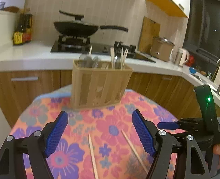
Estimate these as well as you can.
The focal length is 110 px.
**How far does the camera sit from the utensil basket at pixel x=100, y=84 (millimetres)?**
roughly 302 millimetres

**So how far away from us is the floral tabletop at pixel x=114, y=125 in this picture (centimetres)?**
roughly 30.9 centimetres

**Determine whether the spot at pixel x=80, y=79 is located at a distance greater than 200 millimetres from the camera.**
yep

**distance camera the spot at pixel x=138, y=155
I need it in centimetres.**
roughly 23.6 centimetres

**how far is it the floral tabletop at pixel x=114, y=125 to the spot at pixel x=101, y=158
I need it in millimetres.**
roughly 117 millimetres

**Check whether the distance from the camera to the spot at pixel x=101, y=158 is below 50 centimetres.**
yep

